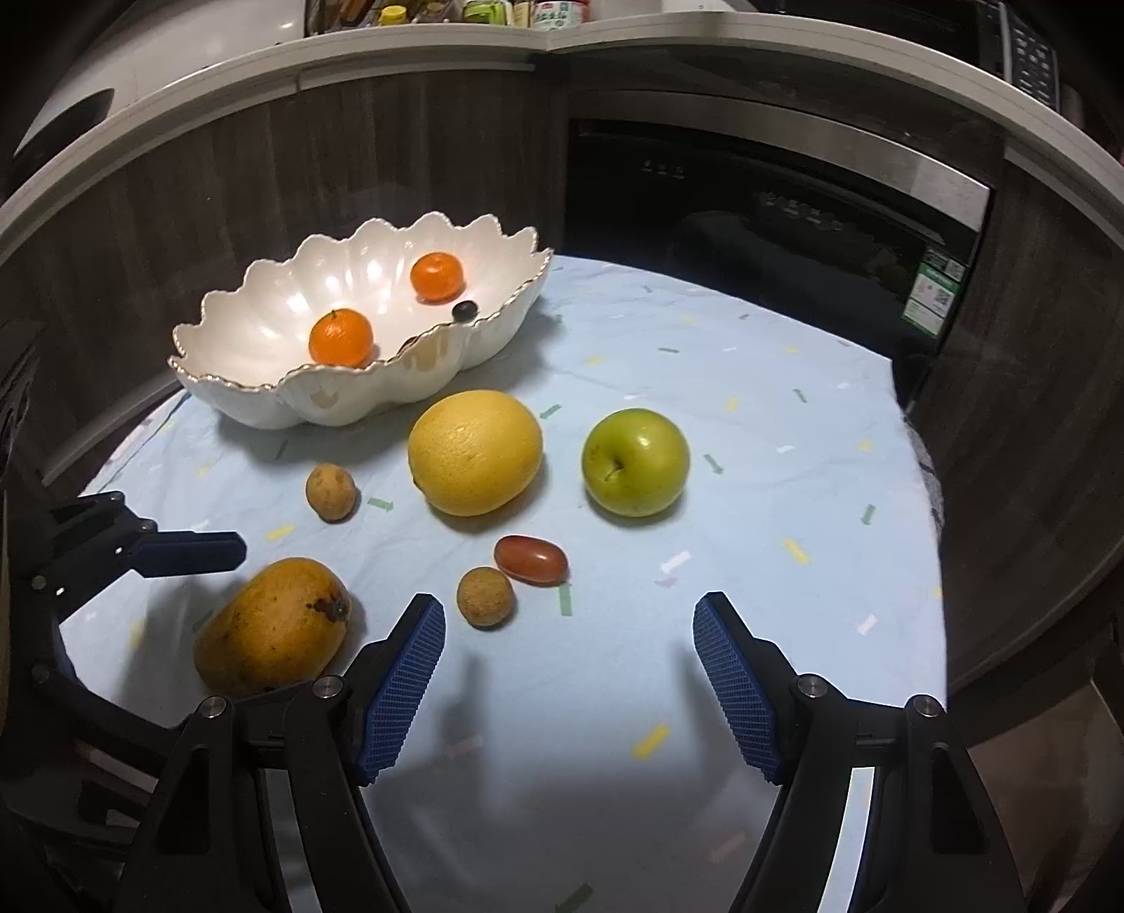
Q: How broad is the yellow fruit @ 474,448? Round it. Tell me briefly.
A: The yellow fruit @ 474,448 measures 0.06 m across.
Q: Out of the small round brown fruit @ 329,489 and the white scalloped bowl, which is closer in? Answer in a sentence.
A: From the camera's viewpoint, the closer of the small round brown fruit @ 329,489 and the white scalloped bowl is the small round brown fruit.
Q: How much distance separates the camera from the yellow fruit @ 474,448? Round it. Answer in a sentence.
A: The photo places the yellow fruit @ 474,448 at a depth of 0.17 m.
